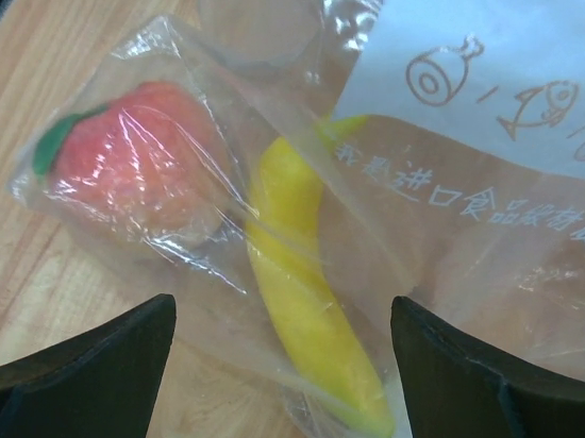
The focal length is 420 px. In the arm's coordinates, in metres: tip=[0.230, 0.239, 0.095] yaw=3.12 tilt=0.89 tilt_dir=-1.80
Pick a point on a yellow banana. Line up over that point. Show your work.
Yellow banana: at (327, 353)
Going straight down, the gripper lands at: (249, 288)
Offset right in the picture ≈ 0.038 m
Offset up in the picture ≈ -0.033 m
Picture right, in the arm's axes = (cos(yaw), sin(yaw)) = (cos(3.12), sin(3.12)) = (-1.000, 0.022)
Picture up, in the arm's axes = (-sin(yaw), cos(yaw)) = (-0.022, -1.000)
Move = offset right × picture right + offset up × picture up = 0.038 × (-1.000, 0.022) + (-0.033) × (-0.022, -1.000) = (-0.037, 0.034) m
Target = tip + move = (0.230, 0.239) + (-0.037, 0.034) = (0.193, 0.273) m
Length of the move = √((-0.037)² + 0.034²) = 0.050 m
Lined up already (within 0.02 m)? 0.050 ≥ 0.02, so no
